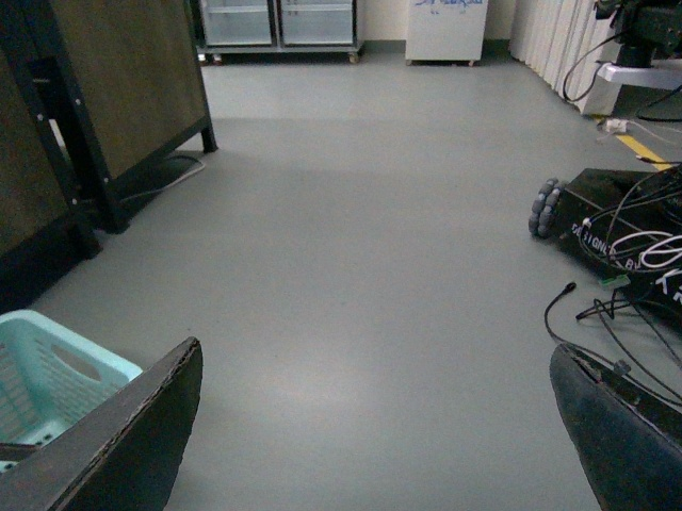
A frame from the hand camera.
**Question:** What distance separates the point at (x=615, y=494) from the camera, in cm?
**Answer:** Approx. 7.9 cm

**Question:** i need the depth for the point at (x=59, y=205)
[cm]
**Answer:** Approx. 96.4 cm

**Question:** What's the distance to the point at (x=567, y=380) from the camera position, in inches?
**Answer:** Approx. 3.6 in

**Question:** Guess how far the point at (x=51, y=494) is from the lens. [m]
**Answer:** Approx. 0.057 m

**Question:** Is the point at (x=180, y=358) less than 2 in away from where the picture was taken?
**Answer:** Nope

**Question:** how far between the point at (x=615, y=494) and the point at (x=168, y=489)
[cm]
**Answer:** Approx. 8.7 cm

